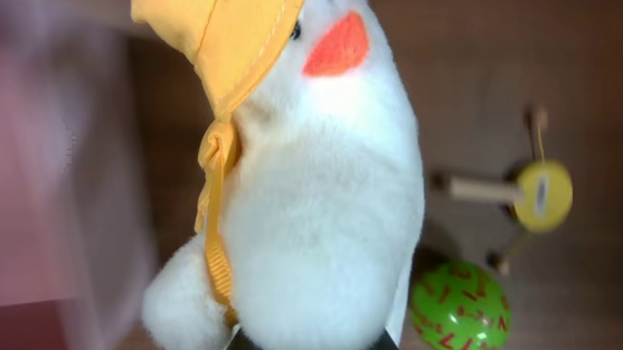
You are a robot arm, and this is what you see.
1. Distance of the surface at (594, 47) from the lens?
Approx. 26.6 cm
2. Determine whether the surface at (293, 125) is positioned farther from the camera than the surface at (518, 128).
No
3. At what distance from the camera does the surface at (616, 210) appear?
Approx. 28.4 cm
4. What's the depth to the surface at (541, 261)?
Approx. 28.7 cm
5. distance from camera to the surface at (126, 197)?
Approx. 25.2 cm
6. I'd like the distance from the camera to the surface at (435, 97).
Approx. 26.6 cm
